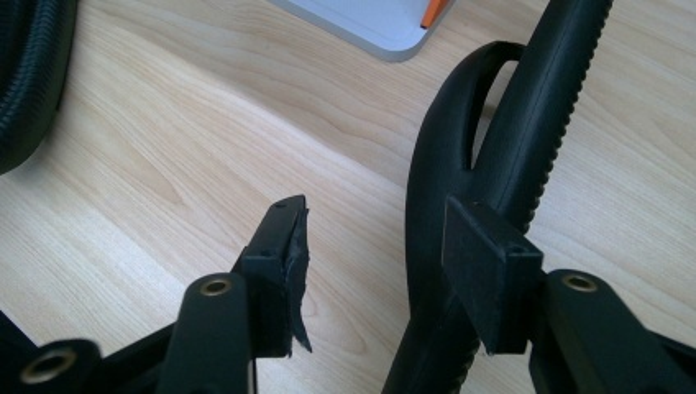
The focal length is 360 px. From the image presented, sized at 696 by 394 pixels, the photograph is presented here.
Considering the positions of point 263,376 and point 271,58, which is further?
point 271,58

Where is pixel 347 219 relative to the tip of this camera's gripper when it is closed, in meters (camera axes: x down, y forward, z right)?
(0.008, 0.124, -0.009)

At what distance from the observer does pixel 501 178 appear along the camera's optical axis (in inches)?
5.29

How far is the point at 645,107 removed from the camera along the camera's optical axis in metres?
0.25

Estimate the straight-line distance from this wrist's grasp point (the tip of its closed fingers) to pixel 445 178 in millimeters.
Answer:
48

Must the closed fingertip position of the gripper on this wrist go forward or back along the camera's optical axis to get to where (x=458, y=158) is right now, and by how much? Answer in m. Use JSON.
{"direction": "forward", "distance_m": 0.034}

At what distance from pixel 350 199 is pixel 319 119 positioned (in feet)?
0.21

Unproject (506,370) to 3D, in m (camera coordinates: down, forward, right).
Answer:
(0.101, 0.205, 0.092)

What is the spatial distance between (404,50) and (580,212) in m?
0.16

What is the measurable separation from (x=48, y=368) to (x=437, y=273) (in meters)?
0.11

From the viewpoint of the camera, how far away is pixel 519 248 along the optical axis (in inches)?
2.81

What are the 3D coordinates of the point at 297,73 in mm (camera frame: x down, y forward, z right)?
(-94, 272, -38)

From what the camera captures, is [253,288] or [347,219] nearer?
[253,288]

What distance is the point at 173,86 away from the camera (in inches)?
10.77

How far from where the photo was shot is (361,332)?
215 millimetres

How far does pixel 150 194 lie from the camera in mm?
249

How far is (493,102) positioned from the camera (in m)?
0.26

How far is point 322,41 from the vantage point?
279mm

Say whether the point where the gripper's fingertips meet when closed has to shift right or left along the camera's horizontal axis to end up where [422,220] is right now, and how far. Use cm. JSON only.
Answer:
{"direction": "right", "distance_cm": 2.2}

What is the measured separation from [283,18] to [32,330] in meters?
0.28

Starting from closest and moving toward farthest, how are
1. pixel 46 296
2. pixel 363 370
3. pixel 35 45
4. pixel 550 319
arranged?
pixel 550 319
pixel 363 370
pixel 46 296
pixel 35 45

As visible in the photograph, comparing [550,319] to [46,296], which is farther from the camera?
[46,296]

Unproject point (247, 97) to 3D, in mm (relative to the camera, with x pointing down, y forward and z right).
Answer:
(-74, 267, -75)

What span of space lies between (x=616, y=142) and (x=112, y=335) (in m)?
0.36

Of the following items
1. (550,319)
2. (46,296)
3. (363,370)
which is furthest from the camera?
(46,296)

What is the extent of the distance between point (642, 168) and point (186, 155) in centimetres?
31.4

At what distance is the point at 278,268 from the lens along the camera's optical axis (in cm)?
7.2
